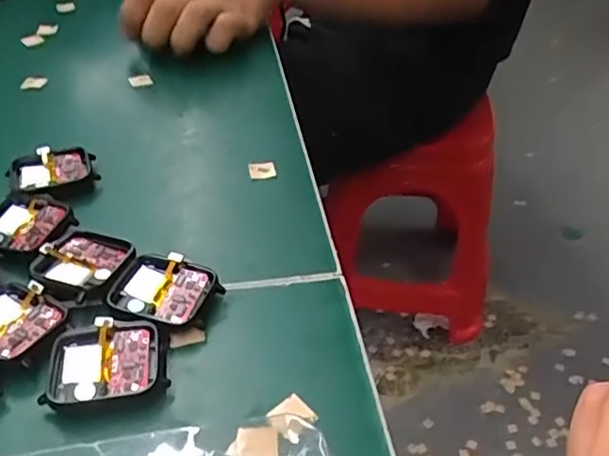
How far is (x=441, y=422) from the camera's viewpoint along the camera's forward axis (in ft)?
3.559

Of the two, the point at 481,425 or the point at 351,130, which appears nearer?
the point at 351,130

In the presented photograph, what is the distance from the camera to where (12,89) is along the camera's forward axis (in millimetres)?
431

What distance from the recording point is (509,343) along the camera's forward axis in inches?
48.43

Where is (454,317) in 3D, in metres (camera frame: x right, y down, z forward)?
(0.313, 0.186, 1.250)

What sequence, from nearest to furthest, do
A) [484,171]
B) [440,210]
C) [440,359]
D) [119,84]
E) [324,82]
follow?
[119,84] < [324,82] < [484,171] < [440,359] < [440,210]

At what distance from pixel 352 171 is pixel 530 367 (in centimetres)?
53.8

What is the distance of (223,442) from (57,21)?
43.4 centimetres

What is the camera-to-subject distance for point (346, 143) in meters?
0.930

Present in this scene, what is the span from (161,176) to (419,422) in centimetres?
73.5

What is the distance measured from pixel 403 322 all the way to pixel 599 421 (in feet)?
3.359

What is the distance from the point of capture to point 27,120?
15.48 inches

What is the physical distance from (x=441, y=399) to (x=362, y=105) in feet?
1.921

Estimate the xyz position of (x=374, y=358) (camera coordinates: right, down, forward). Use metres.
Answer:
(0.142, 0.263, 1.210)

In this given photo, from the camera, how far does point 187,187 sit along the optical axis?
585mm

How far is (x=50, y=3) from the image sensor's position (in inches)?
21.85

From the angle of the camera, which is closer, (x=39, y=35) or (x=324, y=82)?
(x=39, y=35)

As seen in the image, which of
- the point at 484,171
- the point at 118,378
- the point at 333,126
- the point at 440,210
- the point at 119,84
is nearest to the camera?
the point at 118,378

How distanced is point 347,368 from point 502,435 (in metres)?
0.934

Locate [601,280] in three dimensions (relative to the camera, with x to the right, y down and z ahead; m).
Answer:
(0.821, 0.144, 1.657)

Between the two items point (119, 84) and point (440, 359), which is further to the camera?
point (440, 359)

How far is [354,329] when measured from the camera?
10.48 inches

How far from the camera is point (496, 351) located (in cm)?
121.7
